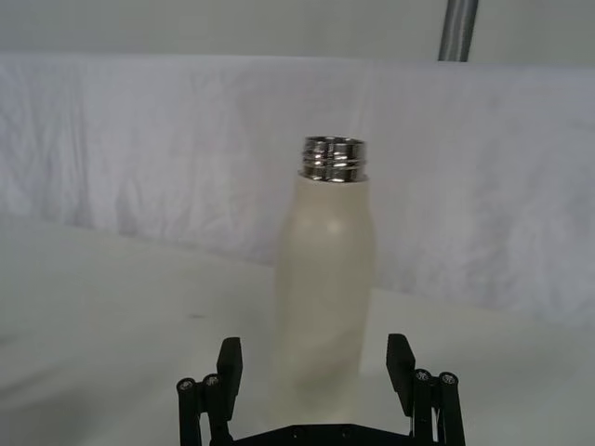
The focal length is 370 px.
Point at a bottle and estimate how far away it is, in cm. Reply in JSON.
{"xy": [327, 243], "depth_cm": 21.5}
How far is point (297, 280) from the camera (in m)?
0.227
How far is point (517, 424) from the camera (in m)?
0.310
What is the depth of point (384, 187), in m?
0.534
